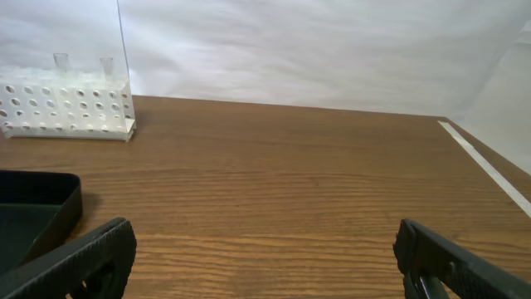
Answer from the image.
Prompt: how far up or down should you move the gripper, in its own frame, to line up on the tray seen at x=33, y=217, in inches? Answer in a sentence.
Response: In the gripper frame, the vertical correction needed to align with the tray seen at x=33, y=217 is 5.1 in down.

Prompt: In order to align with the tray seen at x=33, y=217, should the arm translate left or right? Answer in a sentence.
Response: In the photo, the tray seen at x=33, y=217 is found to the left of the gripper.

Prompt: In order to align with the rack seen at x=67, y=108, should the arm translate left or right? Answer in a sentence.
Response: In the photo, the rack seen at x=67, y=108 is found to the left of the gripper.

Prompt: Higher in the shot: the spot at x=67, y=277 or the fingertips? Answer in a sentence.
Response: In the shot, the fingertips appear higher than the spot at x=67, y=277.

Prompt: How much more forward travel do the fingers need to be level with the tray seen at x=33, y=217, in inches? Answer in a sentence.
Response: Moving straight along its axis, the tool tip reaches the level of the tray seen at x=33, y=217 after 5.8 in.

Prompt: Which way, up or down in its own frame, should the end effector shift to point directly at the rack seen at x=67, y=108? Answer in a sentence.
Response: In the gripper frame, pointing straight at the rack seen at x=67, y=108 requires the gripper to move down.

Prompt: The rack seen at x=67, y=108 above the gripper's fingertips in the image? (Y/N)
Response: Y.

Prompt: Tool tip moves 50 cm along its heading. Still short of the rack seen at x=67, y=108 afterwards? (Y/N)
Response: N

